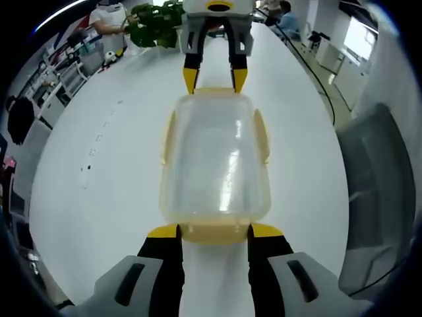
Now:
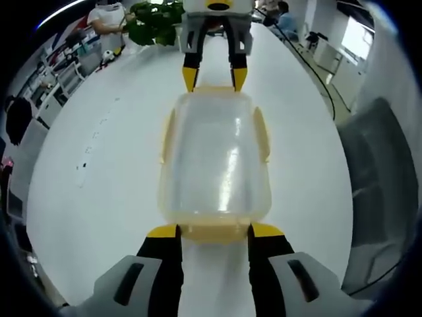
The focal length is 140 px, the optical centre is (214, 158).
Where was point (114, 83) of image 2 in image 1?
[116, 85]
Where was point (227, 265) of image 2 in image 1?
[225, 265]
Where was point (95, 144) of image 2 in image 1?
[99, 146]
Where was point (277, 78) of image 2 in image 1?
[277, 80]
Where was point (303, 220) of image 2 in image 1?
[301, 222]
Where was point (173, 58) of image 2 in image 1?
[175, 60]
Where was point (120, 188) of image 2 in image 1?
[123, 190]
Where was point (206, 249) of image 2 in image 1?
[205, 249]
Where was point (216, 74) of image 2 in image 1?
[217, 76]
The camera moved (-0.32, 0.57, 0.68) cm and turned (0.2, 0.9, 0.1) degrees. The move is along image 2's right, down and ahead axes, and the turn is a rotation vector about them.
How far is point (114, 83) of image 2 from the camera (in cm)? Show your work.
Same point in image 1: (116, 85)
Lens distortion: too large to triangulate
Depth ≈ 35.4 cm
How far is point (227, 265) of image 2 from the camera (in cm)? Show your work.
Same point in image 1: (225, 265)
Lens distortion: too large to triangulate
Depth ≈ 14.6 cm
